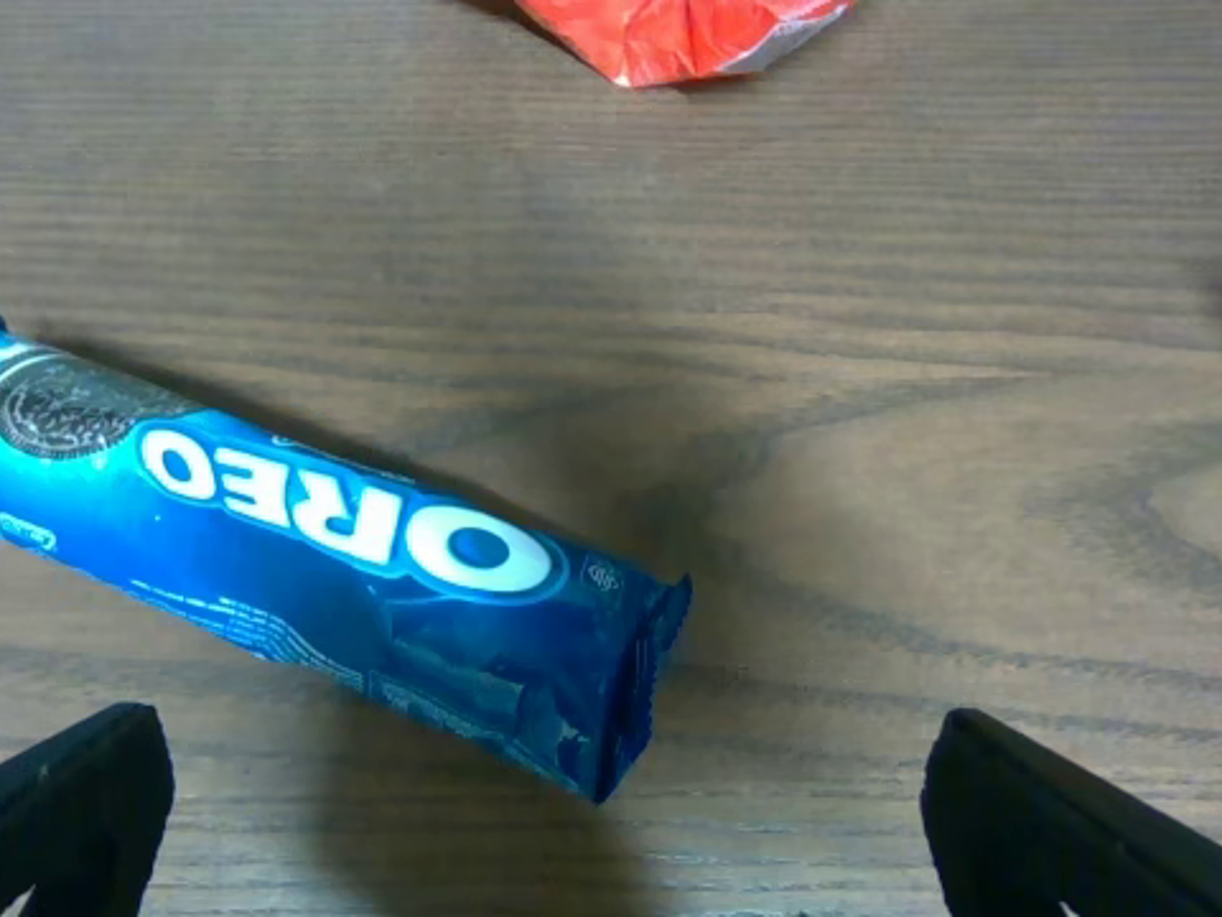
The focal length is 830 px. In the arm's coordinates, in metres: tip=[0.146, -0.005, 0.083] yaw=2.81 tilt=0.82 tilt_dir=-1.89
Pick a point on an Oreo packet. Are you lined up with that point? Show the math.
Oreo packet: pixel (487, 625)
Going straight down, the gripper lands at: (537, 760)
Offset right in the image ≈ -0.009 m
Offset up in the image ≈ 0.024 m
Image right, in the arm's axes = (cos(yaw), sin(yaw)) = (cos(2.81), sin(2.81)) = (-0.946, 0.326)
Image up, in the arm's axes = (-sin(yaw), cos(yaw)) = (-0.326, -0.946)
Move = offset right · image right + offset up · image up = -0.009 · (-0.946, 0.326) + 0.024 · (-0.326, -0.946) = (0.001, -0.026) m
Target = tip + move = (0.146, -0.005) + (0.001, -0.026) = (0.147, -0.031) m
Length of the move = √(0.001² + (-0.026)²) = 0.026 m
Lined up (within 0.02 m)? 0.026 ≥ 0.02, so no
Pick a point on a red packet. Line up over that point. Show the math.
Red packet: pixel (650, 42)
Going straight down, the gripper lands at: (537, 760)
Offset right in the image ≈ 0.030 m
Offset up in the image ≈ 0.195 m
Image right, in the arm's axes = (cos(yaw), sin(yaw)) = (cos(2.81), sin(2.81)) = (-0.946, 0.326)
Image up, in the arm's axes = (-sin(yaw), cos(yaw)) = (-0.326, -0.946)
Move = offset right · image right + offset up · image up = 0.030 · (-0.946, 0.326) + 0.195 · (-0.326, -0.946) = (-0.092, -0.175) m
Target = tip + move = (0.146, -0.005) + (-0.092, -0.175) = (0.054, -0.180) m
Length of the move = √((-0.092)² + (-0.175)²) = 0.198 m
Already lined up (within 0.02 m)? 0.198 ≥ 0.02, so no
